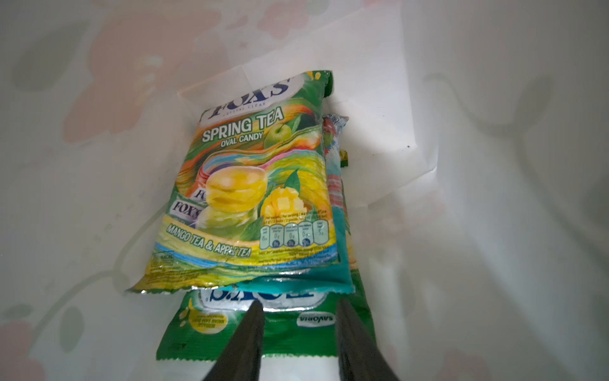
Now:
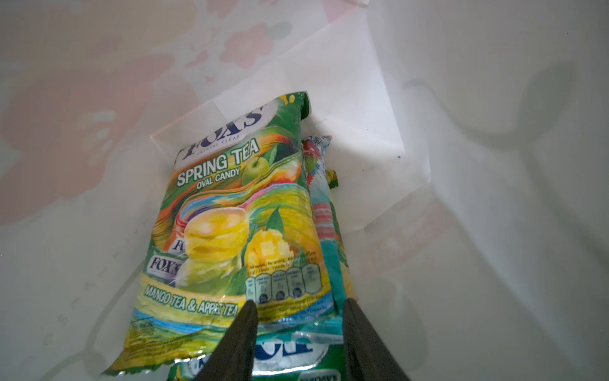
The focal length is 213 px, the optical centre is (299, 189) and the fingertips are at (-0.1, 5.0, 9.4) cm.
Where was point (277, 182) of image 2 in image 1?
[298, 147]
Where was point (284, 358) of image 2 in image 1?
[288, 299]
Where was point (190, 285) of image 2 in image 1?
[209, 229]
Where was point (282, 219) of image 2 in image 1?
[299, 180]
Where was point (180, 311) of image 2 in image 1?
[199, 249]
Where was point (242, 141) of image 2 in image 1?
[267, 108]
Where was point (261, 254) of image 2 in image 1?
[277, 208]
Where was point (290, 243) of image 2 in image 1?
[305, 200]
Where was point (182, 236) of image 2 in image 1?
[203, 187]
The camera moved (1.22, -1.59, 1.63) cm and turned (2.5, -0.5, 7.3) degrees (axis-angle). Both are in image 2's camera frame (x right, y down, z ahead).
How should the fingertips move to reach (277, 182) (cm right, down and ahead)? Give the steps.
Same point in image 1: (298, 147)
Lens distortion: small, but non-square pixels can throw off triangulation
Estimated depth ≈ 13.4 cm
Right of the camera = (x - centre x) × depth / focal length = (277 - 299) × 13.4 / 213 = -1.4 cm
Down from the camera = (y - centre y) × depth / focal length = (182 - 189) × 13.4 / 213 = -0.4 cm
From the fingertips = (right, down, depth) - fingertips = (-1.4, -0.4, 13.4) - (-0.1, 5.0, 9.4) = (-1.3, -5.4, 4.0) cm
Would the fingertips close on that exact spot? no
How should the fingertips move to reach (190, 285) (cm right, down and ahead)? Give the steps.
Same point in image 1: (209, 229)
Lens distortion: small
With the camera's turn undone = (209, 229) rotated by (-2.5, 0.5, -7.3) degrees = (217, 250)
Disparity in y = 250 - 285 = -35 px
Pixels from centre = 250 - 189 = 61 px
Depth = (focal length × move down - pixels from centre × move ahead) / disparity = (213 × (-1.59) - 61 × 1.63) / (-35) = (-338.67 - 99.43) / (-35) = -438.1 / (-35) = 12.5 cm
Right of the camera ≈ -6.4 cm
Down from the camera ≈ 5.3 cm
From the fingertips = (right, down, depth) - fingertips = (-6.4, 5.3, 12.5) - (-0.1, 5.0, 9.4) = (-6.3, 0.3, 3.1) cm
Would the fingertips close on that exact spot? no
